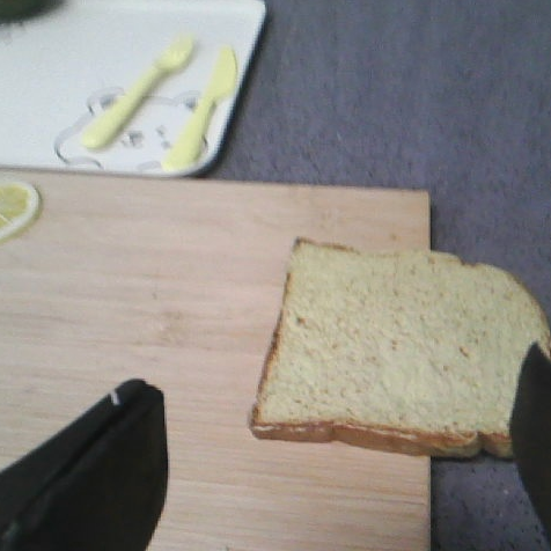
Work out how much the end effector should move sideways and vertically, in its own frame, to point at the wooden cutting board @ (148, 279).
Go 0.108 m to the left and 0.059 m down.
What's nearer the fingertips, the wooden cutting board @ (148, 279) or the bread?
The closer one is the bread.
